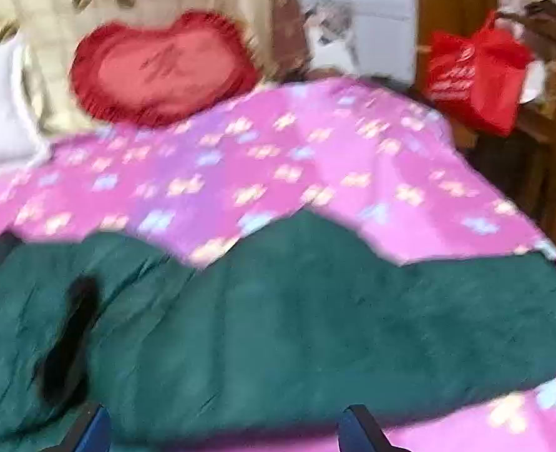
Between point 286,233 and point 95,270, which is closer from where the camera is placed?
point 286,233

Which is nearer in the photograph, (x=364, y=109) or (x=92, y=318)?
(x=92, y=318)

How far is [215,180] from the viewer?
0.51m

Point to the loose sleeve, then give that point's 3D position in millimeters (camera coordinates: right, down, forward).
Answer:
[402, 305], at (90, 53, 260)

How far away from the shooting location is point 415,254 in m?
0.38

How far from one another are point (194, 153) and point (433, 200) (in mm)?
363

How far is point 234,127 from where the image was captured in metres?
0.73

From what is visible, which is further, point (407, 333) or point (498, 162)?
point (498, 162)

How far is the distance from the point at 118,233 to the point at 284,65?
724 mm

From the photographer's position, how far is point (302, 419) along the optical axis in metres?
0.17

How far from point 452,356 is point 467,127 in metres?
0.91

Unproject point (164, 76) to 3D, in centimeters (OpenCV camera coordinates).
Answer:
(-25.3, -37.0, 85.0)

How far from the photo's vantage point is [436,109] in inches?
41.10

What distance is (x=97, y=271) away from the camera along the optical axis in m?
0.28

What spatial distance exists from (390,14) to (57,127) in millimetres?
1007

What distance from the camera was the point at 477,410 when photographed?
0.736 ft

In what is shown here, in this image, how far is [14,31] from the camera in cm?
72.4

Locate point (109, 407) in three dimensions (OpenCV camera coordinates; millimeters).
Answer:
(-86, 91, 168)
